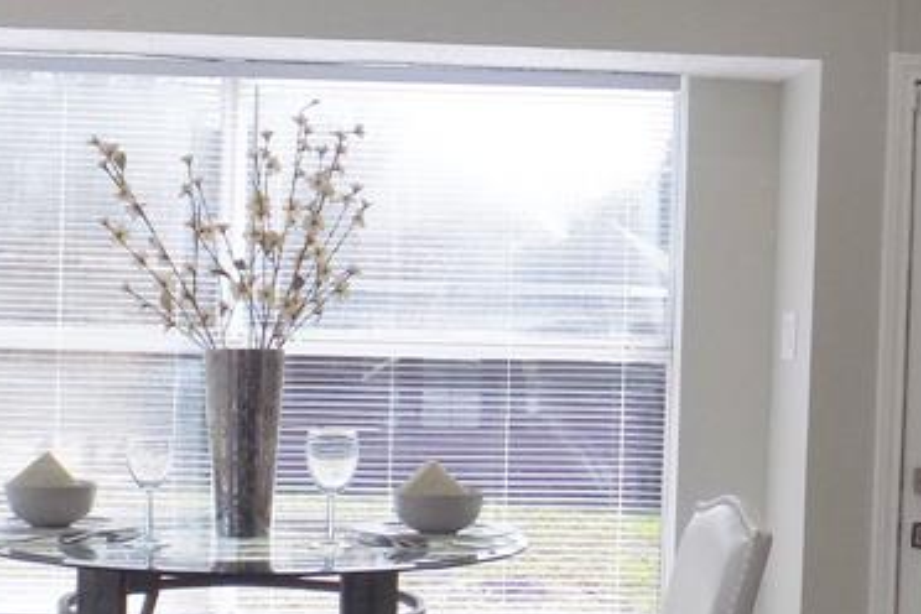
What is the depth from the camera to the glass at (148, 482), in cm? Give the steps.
Edge pixels: (146, 435), (146, 540)
Physical span parallel to the image plane: about 15.8 cm
Span in pixels = 540 - 435 = 105 px
Focal length: about 1680 px
Depth = focal length * physical span / span in pixels = 1680 * 15.8 / 105 = 252.8 cm
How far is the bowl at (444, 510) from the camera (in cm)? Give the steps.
Edge pixels: (395, 514), (480, 512)
Physical span parallel to the image plane: about 14.0 cm
Span in pixels = sqrt((480 - 395)^2 + (514 - 512)^2) = 85 px
Depth = focal length * physical span / span in pixels = 1680 * 14.0 / 85 = 276.7 cm
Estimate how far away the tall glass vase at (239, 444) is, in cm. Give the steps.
Edge pixels: (243, 348), (243, 540)
Physical span parallel to the image plane: about 30.7 cm
Span in pixels = 540 - 348 = 192 px
Depth = focal length * physical span / span in pixels = 1680 * 30.7 / 192 = 268.6 cm
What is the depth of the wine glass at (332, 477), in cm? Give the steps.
Edge pixels: (330, 427), (330, 542)
Physical span parallel to the image plane: about 18.6 cm
Span in pixels = 542 - 427 = 115 px
Depth = focal length * physical span / span in pixels = 1680 * 18.6 / 115 = 271.7 cm
